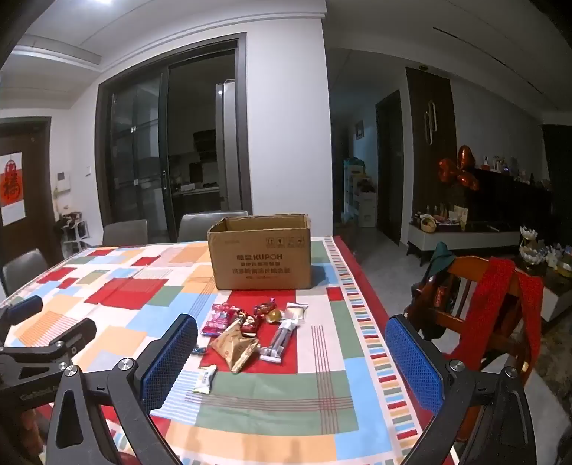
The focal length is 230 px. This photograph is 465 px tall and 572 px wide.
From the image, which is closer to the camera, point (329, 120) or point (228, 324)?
point (228, 324)

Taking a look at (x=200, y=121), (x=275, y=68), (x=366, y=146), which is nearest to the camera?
(x=275, y=68)

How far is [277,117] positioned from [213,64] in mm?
1769

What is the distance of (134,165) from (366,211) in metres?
3.434

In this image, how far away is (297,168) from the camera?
1.614 metres

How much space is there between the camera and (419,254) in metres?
2.362

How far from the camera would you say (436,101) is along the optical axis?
199.6 centimetres

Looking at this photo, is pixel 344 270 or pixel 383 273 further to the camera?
pixel 383 273

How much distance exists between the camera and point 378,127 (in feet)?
10.431

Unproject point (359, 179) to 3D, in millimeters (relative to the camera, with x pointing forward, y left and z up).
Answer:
(3925, -1320, 969)

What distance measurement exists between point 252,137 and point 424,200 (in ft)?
6.763

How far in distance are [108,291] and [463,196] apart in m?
3.295

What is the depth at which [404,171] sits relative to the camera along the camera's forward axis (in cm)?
256.3

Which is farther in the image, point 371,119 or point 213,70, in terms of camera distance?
point 371,119

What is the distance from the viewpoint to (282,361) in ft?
1.044

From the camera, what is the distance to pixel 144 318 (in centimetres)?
42.1

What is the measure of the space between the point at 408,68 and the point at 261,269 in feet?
9.588

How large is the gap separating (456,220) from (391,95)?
6.202ft

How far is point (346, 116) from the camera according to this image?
13.942 feet

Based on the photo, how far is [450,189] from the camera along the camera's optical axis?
88.25 inches

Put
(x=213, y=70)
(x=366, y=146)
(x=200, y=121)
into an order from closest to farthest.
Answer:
(x=213, y=70)
(x=200, y=121)
(x=366, y=146)

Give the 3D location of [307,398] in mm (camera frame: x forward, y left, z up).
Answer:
(245, -28, -220)

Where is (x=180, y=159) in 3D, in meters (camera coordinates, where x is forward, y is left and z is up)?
(3.855, 1.987, 1.400)
